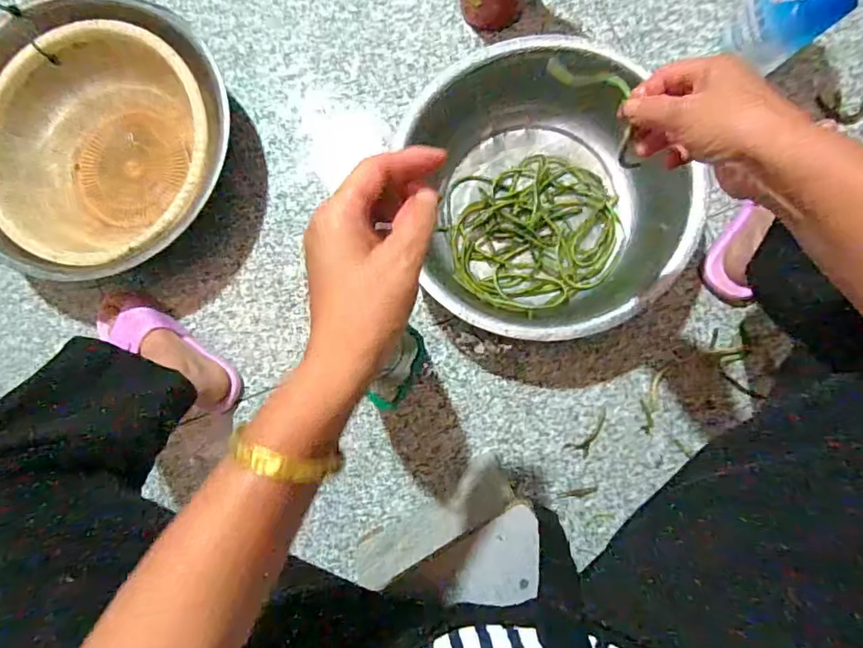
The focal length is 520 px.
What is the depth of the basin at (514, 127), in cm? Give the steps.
Edge pixels: (440, 187), (709, 187)
Physical span ~ 32.7 cm
Span in pixels = 709 - 440 = 269 px
Distance from the camera = focal length * physical span / span in pixels = 520 * 32.7 / 269 = 63.2 cm
